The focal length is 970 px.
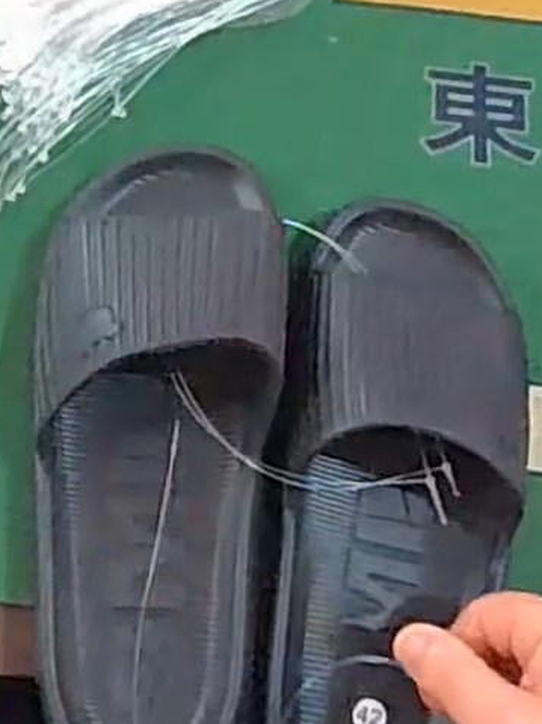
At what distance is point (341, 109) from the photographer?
19.67 inches

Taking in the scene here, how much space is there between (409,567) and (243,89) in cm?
24.4

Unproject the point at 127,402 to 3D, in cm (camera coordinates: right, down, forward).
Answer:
(-6.1, 1.7, 41.3)

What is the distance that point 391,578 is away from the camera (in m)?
0.418

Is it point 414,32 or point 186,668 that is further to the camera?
point 414,32

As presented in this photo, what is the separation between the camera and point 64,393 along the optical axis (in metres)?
0.384

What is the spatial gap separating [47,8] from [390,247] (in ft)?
0.688

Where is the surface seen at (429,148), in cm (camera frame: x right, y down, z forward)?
(8.0, -10.8, 49.2)

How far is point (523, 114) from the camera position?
0.504 m

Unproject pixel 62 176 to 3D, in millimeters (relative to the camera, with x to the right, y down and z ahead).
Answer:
(-101, -90, 455)

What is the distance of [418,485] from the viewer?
423mm

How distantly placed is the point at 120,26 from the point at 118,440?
0.212 meters

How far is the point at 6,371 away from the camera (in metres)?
0.432

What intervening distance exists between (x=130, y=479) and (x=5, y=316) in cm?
9.8

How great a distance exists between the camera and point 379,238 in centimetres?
44.6

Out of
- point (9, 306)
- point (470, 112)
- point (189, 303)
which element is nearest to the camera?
point (189, 303)

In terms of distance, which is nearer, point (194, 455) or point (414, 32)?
point (194, 455)

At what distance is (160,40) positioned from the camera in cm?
47.2

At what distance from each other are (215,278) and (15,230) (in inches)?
4.39

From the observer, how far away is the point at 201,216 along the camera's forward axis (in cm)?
42.2

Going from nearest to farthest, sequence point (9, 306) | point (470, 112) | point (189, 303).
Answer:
point (189, 303) → point (9, 306) → point (470, 112)

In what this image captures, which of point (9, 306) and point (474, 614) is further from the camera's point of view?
point (9, 306)

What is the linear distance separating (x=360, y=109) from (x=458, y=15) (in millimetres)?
78
